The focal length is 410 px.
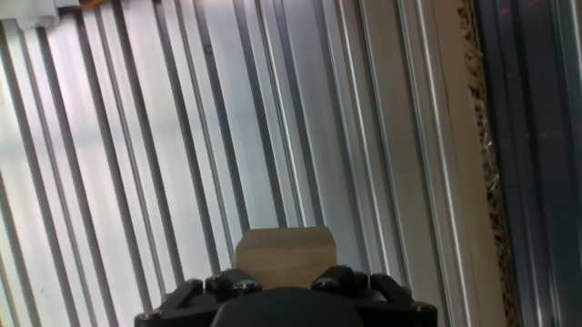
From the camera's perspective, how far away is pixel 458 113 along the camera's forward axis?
0.44m

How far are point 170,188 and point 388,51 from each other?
270 mm

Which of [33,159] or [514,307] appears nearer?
[33,159]

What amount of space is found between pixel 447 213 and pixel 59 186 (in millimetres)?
411

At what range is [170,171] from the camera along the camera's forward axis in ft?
1.42

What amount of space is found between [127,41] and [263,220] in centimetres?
23.0

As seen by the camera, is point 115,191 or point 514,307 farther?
point 514,307

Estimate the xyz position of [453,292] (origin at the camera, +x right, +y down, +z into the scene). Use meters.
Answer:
(0.175, 0.145, 0.453)

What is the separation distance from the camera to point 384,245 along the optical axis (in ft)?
1.47

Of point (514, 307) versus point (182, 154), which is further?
point (514, 307)

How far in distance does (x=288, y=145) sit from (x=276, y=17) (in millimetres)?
132

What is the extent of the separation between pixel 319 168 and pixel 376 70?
11.9cm

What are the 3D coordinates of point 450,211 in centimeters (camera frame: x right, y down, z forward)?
(17.0, 5.6, 44.5)

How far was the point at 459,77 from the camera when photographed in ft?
1.42

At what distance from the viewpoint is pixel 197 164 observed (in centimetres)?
43.2

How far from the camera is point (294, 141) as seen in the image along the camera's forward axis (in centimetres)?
43.3

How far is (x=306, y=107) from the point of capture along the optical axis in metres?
0.43

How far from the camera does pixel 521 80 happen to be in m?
0.43

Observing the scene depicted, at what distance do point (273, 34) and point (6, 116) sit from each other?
0.931ft

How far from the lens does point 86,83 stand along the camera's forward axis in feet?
1.38

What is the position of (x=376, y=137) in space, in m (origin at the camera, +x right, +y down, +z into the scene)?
(0.087, -0.024, 0.436)
